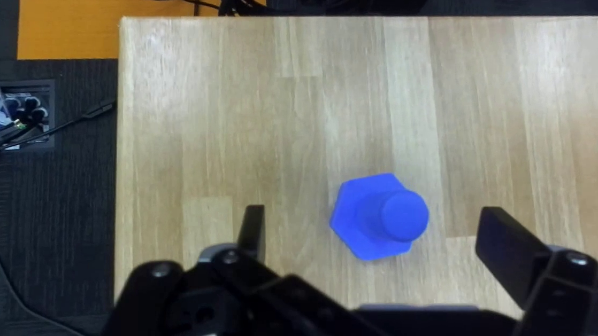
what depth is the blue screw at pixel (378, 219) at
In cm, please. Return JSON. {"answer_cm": 17.3}
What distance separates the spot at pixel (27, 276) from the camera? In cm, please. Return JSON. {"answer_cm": 95.9}
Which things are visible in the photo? Blue hexagonal-based object, tabletop, black gripper, cables, floor outlet box
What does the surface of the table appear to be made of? The surface of the table appears to be made of wood or a wood-look laminate.
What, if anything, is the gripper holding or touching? The gripper does not appear to be holding or touching anything.
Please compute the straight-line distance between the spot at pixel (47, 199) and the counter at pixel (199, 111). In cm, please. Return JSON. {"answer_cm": 95.8}
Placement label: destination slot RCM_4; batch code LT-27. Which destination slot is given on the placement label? The destination slot given on the label is RCM_4.
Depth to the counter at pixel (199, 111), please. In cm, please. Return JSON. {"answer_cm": 23.1}
